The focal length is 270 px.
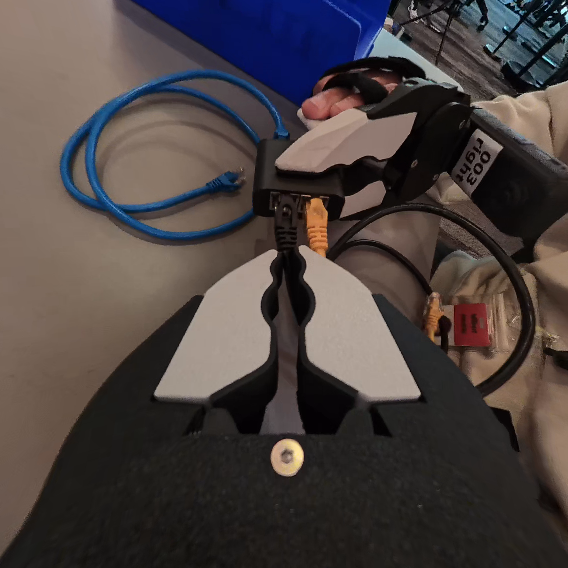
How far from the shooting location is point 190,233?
207 mm

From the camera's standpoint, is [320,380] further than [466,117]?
No

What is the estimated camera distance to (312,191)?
0.144m

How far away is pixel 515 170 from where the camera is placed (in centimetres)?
15.8

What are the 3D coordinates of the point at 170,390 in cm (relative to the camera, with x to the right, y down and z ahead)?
(-2.7, 2.5, 6.7)

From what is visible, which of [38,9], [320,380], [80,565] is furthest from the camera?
[38,9]

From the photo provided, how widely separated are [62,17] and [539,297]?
0.562 metres

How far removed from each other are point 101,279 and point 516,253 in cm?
47.2

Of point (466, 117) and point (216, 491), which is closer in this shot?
point (216, 491)

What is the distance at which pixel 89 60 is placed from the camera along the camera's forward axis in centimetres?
24.4

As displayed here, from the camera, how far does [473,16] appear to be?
3.020 meters

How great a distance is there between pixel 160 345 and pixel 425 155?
8.08 inches

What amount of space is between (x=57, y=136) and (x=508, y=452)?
309mm

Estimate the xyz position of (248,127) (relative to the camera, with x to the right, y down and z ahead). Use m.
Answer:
(-0.036, -0.160, 0.267)

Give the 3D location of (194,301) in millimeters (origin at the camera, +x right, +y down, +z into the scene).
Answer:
(-30, 6, 93)

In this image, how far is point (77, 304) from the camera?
0.176 meters

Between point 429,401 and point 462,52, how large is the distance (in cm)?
372.9

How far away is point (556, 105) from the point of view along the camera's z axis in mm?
289

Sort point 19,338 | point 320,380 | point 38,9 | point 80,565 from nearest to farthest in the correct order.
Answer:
point 80,565 → point 320,380 → point 19,338 → point 38,9

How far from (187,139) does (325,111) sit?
0.149m

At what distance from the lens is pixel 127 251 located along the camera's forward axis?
196 mm

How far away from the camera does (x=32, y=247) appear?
0.179 m
